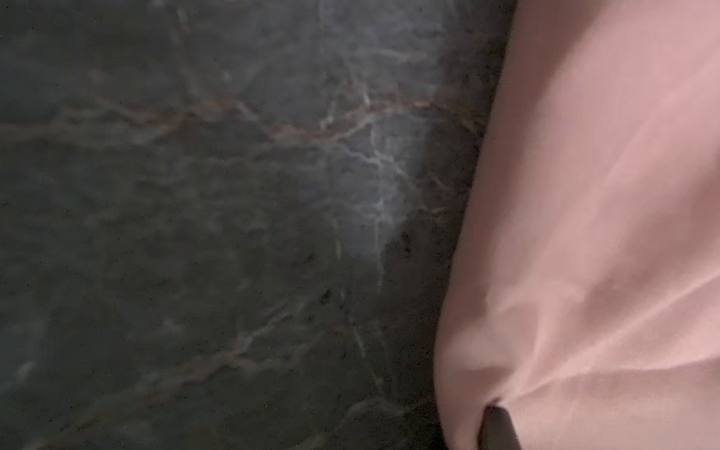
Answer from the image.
- What is the true 3D distance from point column 360, row 119 to point column 655, row 88? Tell me briefly.
- The distance is about 4.8 cm.
- I need the actual distance from point column 498, row 9 to point column 342, row 400, not the on-screen one. Tell me briefly.
- Just about 6.8 cm.
- what's the real distance point column 22, row 375 to point column 191, row 83
Tell me briefly.
- Approximately 3.9 cm.
- Depth reading at point column 655, row 88? Tell me briefly.
- Looks like 6.5 cm.
- Estimate depth: point column 342, row 400. Tell me briefly.
- It's roughly 8.6 cm from the lens.
